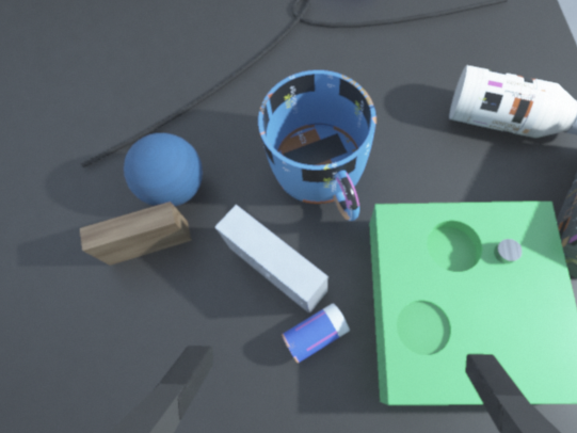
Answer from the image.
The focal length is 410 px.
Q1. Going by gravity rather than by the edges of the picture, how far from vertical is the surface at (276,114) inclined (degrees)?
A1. 2

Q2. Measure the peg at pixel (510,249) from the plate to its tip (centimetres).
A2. 1

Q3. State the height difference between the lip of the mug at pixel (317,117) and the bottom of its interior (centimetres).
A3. 7

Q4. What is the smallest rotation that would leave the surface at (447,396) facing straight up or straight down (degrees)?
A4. 0

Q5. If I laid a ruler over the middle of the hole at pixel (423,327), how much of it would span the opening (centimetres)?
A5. 4

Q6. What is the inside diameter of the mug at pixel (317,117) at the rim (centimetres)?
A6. 9

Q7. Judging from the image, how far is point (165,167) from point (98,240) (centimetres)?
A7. 8

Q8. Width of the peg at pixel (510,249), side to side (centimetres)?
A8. 2

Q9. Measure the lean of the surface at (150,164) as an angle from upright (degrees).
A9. 70

